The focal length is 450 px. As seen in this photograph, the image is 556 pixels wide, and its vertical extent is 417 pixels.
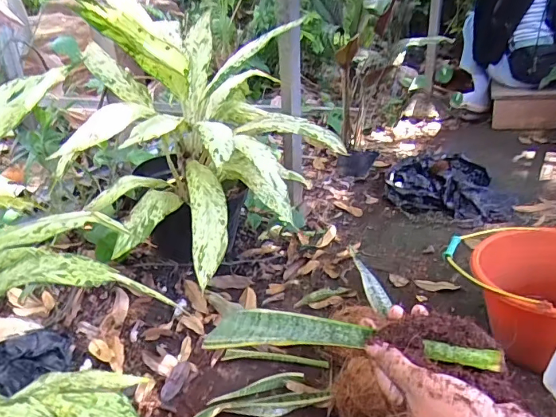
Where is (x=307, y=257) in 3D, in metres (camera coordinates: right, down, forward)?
(0.082, 0.136, 1.258)

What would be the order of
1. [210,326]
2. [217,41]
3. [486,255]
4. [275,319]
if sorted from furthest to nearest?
[217,41] → [210,326] → [486,255] → [275,319]

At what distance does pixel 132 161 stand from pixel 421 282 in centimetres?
90.1

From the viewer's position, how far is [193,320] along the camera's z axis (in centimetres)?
104.5

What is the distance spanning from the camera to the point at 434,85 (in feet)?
6.777

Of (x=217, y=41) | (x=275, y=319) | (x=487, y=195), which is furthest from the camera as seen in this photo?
(x=217, y=41)

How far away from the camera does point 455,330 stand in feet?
1.041

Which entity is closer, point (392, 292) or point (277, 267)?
point (392, 292)

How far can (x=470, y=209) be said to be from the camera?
134.7 cm

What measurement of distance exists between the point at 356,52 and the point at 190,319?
87.8cm

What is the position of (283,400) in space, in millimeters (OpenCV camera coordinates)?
(10, 357, 845)

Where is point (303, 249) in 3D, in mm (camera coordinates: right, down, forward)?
(73, 117, 1289)

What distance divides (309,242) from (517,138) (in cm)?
104.5

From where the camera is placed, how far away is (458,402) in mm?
260

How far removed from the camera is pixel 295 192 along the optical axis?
56.34 inches

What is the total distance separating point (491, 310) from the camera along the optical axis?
972 millimetres

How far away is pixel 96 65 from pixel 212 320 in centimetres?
61.8

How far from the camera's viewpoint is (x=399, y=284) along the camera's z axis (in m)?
1.125

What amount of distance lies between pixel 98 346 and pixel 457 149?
142.4cm

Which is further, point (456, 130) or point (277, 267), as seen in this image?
point (456, 130)

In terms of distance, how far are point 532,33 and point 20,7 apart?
1888 mm

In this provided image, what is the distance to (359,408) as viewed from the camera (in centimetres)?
76.2

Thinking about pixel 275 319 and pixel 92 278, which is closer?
pixel 275 319
